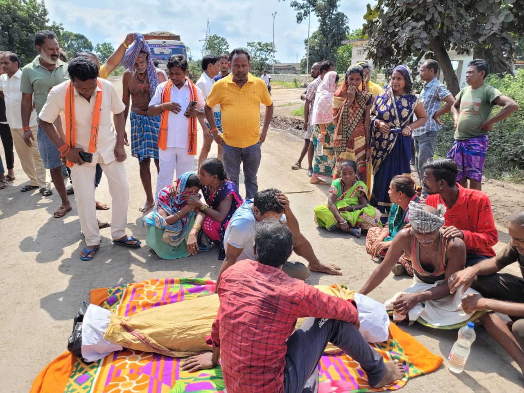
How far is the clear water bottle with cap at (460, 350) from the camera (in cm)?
258.2
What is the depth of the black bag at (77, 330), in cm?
257.0
